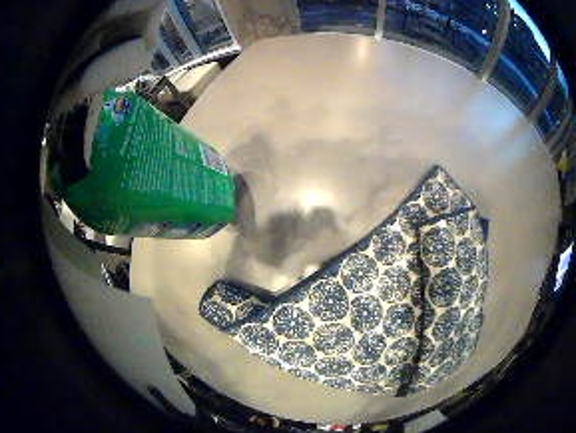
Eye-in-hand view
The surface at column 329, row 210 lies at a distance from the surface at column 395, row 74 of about 0.309 metres.
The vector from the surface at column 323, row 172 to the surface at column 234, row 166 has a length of 0.133 metres.
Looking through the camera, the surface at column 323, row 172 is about 0.176 metres away.
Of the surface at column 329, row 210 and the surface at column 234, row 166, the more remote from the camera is the surface at column 234, row 166.
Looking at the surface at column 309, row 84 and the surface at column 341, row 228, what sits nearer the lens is the surface at column 341, row 228.
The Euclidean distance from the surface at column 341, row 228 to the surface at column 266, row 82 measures 0.312 metres.
